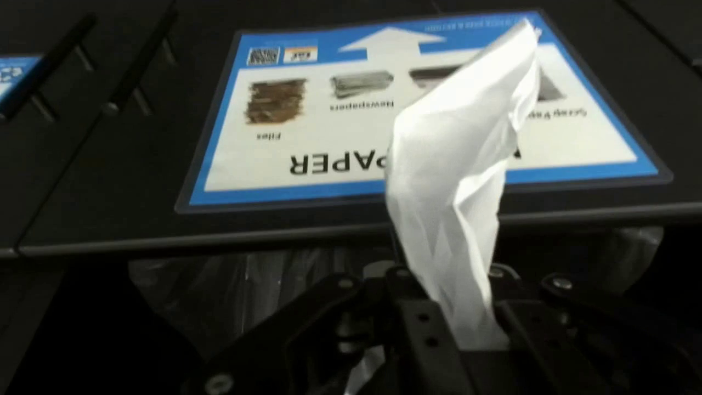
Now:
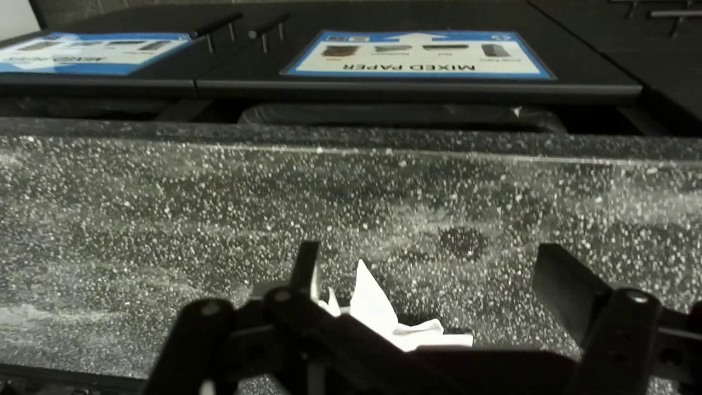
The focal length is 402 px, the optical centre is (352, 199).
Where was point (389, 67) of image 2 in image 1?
[370, 159]
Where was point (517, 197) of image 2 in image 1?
out of view
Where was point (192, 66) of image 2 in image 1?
[13, 184]
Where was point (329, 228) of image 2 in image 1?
out of view
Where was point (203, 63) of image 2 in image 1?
[34, 171]
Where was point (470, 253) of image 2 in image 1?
out of view
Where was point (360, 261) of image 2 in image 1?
out of view
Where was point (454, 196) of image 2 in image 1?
out of view
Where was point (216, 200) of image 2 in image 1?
out of view
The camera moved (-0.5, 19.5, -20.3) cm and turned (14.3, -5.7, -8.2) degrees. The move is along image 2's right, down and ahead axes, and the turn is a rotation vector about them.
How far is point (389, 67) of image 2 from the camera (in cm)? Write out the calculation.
Match in image 1: (370, 159)
Lens distortion: small
Without the rotation = (370, 159) rotated by (-14.3, 5.7, 8.2) degrees = (409, 266)
Shift in y = 266 - 67 = 199 px
Pixels from centre = 266 - 199 = 67 px
Depth = (focal length · move down - pixels from centre · move ahead) / shift = (402 · 19.5 - 67 · (-20.3)) / 199 = (7839 - (-1360.1)) / 199 = 9199.1 / 199 = 46.2 cm
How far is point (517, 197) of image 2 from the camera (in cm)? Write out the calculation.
Match in image 1: out of view, so can't triangulate
Depth ≈ 26.2 cm
